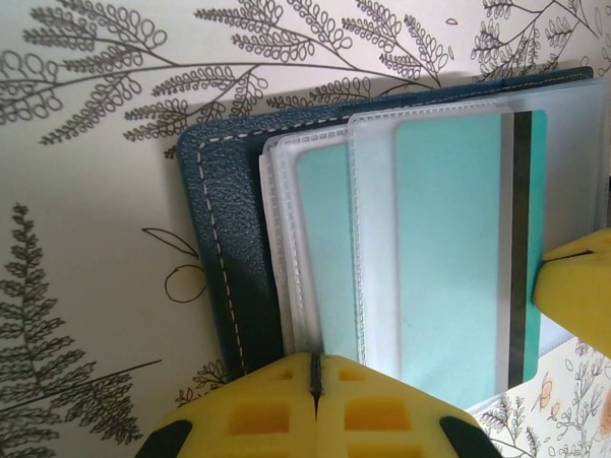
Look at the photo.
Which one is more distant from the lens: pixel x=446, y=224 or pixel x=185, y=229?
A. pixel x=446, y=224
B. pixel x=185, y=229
A
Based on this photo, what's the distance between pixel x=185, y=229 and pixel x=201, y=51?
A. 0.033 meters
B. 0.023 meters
A
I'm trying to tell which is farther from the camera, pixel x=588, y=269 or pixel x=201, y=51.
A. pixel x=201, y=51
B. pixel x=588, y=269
B
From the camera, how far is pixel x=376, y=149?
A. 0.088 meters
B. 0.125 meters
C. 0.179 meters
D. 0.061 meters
A
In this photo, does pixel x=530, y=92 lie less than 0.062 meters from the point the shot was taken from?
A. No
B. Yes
A
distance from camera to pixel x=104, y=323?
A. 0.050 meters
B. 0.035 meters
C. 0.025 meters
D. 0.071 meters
D
